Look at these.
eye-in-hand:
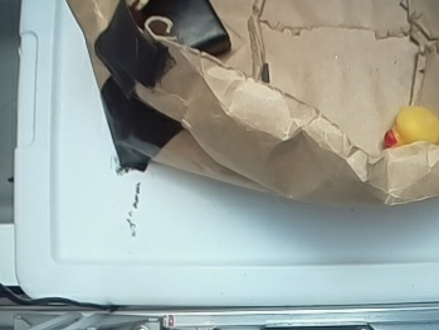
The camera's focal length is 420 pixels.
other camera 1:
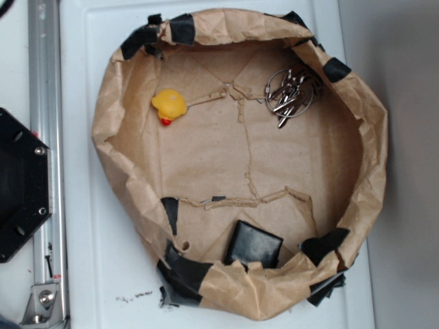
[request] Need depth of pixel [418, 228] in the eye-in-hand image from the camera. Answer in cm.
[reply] Roughly 26.3 cm
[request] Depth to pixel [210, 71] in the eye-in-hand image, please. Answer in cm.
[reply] Roughly 18.5 cm
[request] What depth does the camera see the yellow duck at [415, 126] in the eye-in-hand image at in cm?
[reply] Roughly 26.6 cm
